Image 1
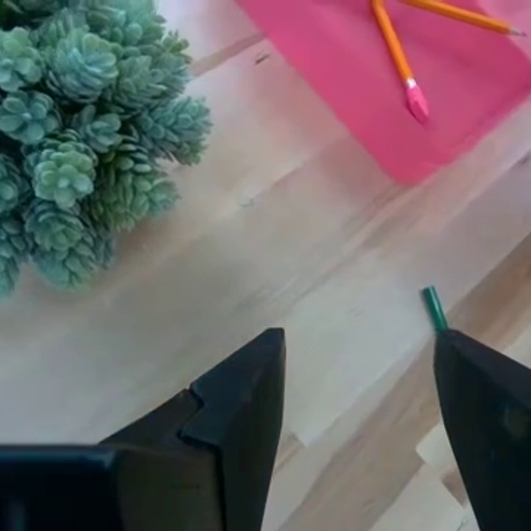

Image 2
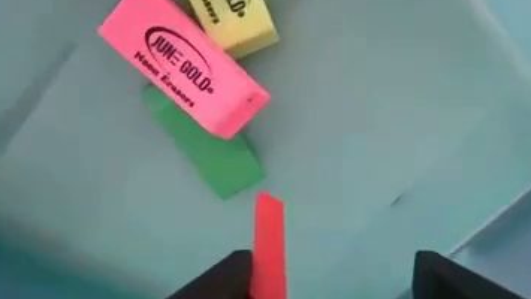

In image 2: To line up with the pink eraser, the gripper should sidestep left.
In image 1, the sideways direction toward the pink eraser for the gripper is right.
